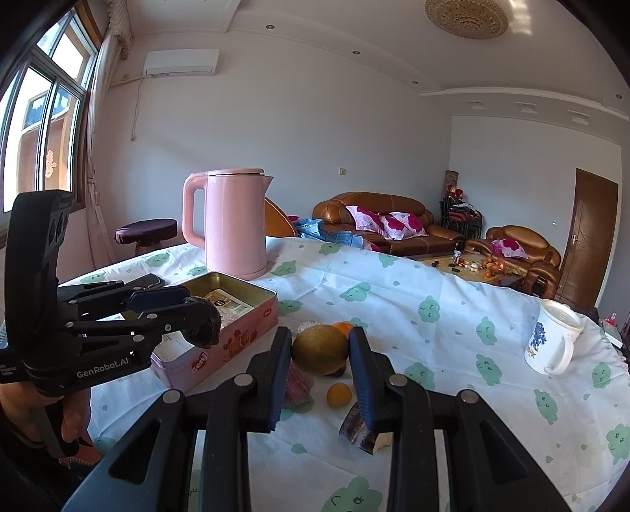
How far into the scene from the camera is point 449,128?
3667mm

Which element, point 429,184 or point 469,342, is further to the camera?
point 429,184

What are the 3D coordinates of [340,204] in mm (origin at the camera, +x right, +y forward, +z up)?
(261, 2727, 768)

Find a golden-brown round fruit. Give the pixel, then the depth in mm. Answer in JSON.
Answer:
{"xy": [320, 351], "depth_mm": 108}

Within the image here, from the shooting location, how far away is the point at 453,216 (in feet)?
11.452

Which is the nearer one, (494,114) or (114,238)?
(114,238)

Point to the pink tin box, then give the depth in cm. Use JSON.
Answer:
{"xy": [240, 335], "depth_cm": 28.4}

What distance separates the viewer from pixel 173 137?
184.1cm

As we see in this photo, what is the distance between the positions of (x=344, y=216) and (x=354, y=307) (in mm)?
2321

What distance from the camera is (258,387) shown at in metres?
0.074

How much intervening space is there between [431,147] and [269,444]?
460.4 cm

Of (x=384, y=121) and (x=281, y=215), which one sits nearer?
(x=281, y=215)

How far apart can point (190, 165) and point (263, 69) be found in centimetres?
137.7

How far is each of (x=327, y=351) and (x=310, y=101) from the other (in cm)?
308.0

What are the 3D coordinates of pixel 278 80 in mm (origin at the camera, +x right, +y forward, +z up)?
(-449, 2102, 2170)

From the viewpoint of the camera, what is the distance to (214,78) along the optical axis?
1767 millimetres

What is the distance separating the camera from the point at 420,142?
133.65 inches

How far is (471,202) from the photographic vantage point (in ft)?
11.937

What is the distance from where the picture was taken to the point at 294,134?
2.464 m
